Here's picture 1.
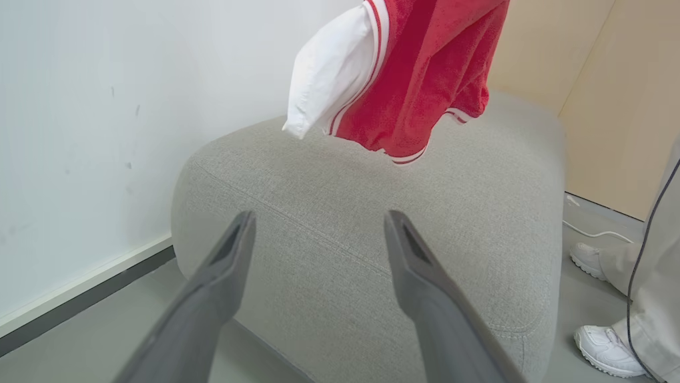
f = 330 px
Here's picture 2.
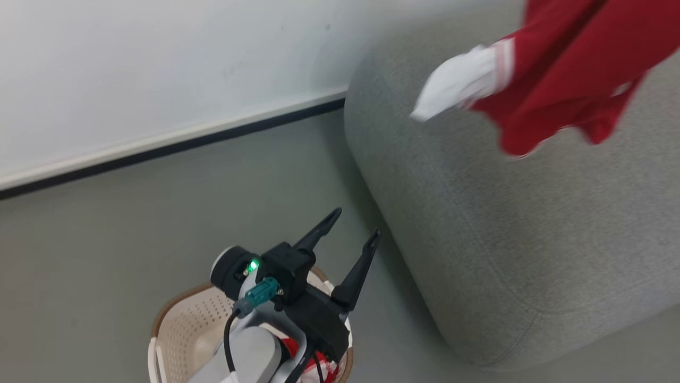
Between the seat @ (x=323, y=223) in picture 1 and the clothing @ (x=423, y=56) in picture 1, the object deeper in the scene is the seat.
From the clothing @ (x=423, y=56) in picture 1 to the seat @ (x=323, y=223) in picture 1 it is 0.209 m.
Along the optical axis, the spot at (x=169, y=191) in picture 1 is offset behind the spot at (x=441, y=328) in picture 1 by 0.540 m.
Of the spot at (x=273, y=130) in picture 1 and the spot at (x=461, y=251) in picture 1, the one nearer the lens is the spot at (x=461, y=251) in picture 1.
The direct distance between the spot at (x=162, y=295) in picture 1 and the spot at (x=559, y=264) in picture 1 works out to 0.685 m.
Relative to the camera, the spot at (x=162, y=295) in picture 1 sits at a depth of 0.608 m.
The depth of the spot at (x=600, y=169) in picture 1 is 1.354 m.
